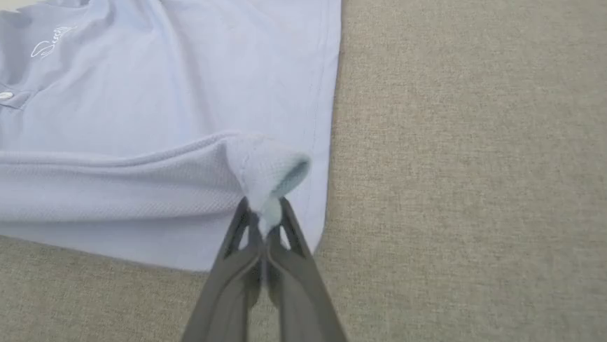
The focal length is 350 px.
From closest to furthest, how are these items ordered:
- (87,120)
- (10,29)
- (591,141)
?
(591,141), (87,120), (10,29)

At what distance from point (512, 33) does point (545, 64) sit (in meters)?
0.042

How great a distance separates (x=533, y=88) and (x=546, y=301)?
14.1 cm

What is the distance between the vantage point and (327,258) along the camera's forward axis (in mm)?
188

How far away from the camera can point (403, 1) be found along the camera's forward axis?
1.086 feet

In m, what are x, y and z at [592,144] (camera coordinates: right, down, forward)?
(0.166, -0.015, 0.211)

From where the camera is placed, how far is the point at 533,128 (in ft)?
0.722

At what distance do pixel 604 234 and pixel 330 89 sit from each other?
0.567ft

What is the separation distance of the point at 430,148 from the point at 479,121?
0.039m

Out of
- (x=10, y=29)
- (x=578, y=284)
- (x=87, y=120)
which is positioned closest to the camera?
(x=578, y=284)

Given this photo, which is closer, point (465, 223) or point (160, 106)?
point (465, 223)

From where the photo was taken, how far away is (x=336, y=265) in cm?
18.6

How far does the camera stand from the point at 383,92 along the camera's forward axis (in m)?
0.249

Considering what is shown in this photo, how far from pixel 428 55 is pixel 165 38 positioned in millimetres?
230

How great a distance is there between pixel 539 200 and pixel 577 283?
0.142 feet

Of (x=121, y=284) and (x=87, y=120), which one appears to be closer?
(x=121, y=284)

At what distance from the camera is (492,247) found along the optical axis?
0.184 metres

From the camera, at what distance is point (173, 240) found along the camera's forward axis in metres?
0.183

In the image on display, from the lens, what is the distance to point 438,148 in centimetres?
21.7

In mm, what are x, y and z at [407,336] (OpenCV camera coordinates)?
(48, 78, 168)

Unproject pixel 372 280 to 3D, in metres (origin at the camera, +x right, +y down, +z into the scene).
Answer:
(0.035, 0.056, 0.181)

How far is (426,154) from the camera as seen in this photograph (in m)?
0.215
